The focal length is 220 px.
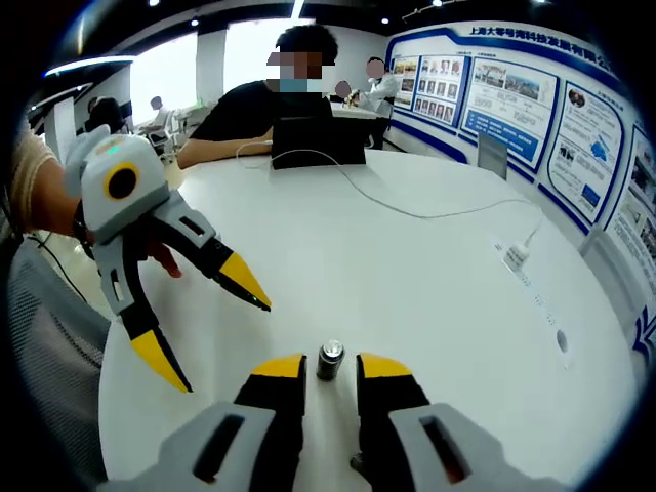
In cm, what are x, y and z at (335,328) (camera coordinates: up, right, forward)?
(-6.8, 0.4, 18.8)

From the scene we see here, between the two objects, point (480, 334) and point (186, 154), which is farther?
point (186, 154)

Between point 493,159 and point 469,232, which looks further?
point 493,159

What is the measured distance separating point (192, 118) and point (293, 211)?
4.561 m

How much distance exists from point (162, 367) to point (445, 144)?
312.8 cm

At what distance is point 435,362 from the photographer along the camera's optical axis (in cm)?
16.5

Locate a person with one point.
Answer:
[298, 97]

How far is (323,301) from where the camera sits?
208 mm

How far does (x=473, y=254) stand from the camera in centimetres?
28.5

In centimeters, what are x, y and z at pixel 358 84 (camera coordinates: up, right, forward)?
(329.6, 51.5, 325.4)

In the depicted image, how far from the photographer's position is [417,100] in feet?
8.465

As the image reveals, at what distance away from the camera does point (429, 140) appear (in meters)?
2.591

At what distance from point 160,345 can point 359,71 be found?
470.7 centimetres

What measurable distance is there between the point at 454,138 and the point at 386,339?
287.7 centimetres

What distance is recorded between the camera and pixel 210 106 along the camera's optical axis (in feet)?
9.640

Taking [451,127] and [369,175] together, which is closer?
[369,175]

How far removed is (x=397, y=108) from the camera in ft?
10.404

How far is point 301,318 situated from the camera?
0.634 feet
